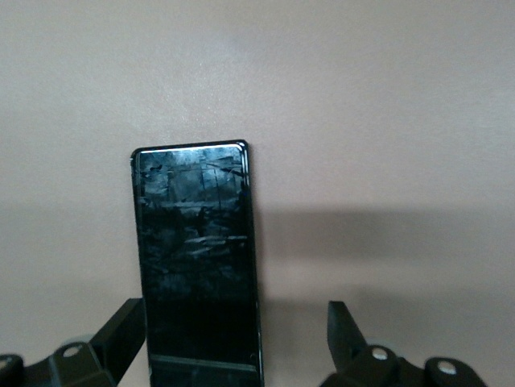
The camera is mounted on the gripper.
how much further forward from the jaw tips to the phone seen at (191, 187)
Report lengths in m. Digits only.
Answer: 0.030
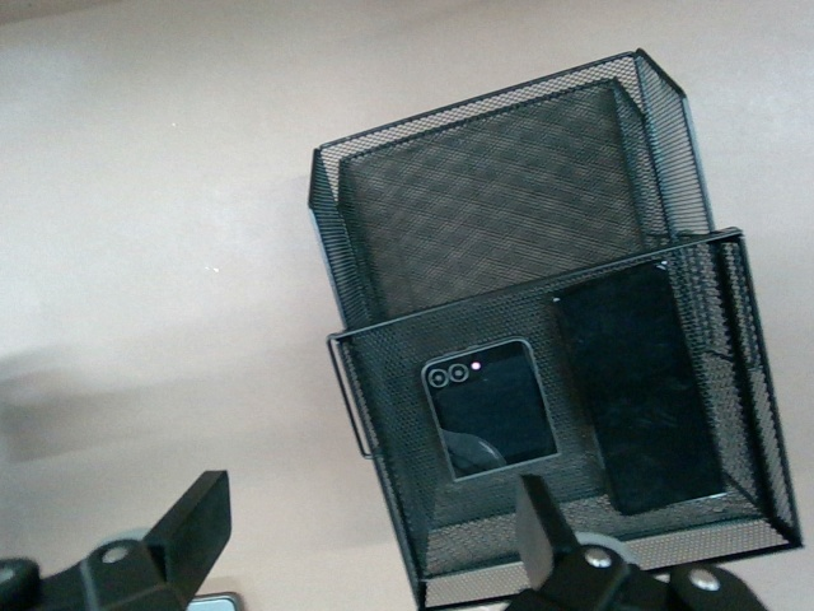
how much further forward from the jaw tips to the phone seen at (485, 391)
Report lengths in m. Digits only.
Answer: 0.152
